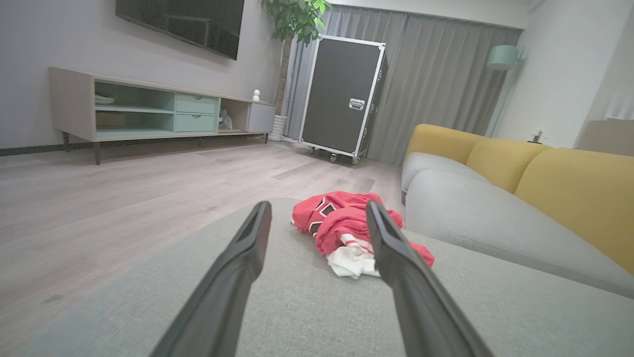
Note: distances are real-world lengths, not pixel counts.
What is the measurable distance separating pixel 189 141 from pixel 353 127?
1688 millimetres

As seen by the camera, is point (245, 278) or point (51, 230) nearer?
point (245, 278)

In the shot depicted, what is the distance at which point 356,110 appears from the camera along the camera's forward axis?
8.499ft

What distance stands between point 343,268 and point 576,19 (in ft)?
9.620

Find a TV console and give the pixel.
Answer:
(148, 112)

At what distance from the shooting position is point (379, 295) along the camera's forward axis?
283 mm

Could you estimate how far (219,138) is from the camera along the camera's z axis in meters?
2.783

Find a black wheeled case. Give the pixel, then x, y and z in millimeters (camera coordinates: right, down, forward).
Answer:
(344, 96), at (303, -991, 2595)

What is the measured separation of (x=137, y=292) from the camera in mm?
241

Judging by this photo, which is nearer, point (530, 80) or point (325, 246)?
point (325, 246)

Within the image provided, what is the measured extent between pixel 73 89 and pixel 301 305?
1792 mm

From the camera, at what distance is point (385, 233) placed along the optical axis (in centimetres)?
8.3

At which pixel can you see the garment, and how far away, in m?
(346,225), 0.326 m

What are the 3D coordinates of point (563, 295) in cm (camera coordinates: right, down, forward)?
(37.7, 16.4, 34.8)

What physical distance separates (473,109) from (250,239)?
3.952 meters

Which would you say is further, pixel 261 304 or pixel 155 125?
pixel 155 125

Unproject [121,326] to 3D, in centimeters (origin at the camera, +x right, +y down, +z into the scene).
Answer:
(-17.0, 11.9, 20.2)

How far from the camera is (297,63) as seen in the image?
3711mm

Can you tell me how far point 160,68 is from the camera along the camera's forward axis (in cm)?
188.5

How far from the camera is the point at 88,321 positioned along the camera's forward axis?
205mm
